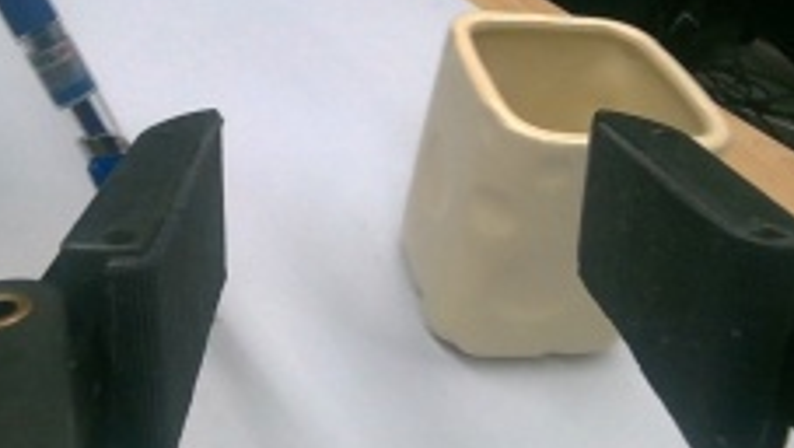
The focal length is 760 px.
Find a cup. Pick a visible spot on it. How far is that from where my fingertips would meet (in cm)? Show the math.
Where the fingertips would meet: at (382, 163), depth ≈ 11.2 cm
Cup: at (536, 71), depth ≈ 30.0 cm
Forward = object depth - fingertip depth = 30.0 - 11.2 = 18.8 cm
Right of the fingertips ≈ 7.6 cm
Down from the fingertips ≈ -2.5 cm
Distance = √(forward² + right² + down²) = √(18.8² + 7.6² + (-2.5)²) = 20.4 cm
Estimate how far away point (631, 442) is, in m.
0.267
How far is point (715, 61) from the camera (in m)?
1.952
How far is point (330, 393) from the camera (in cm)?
26.7
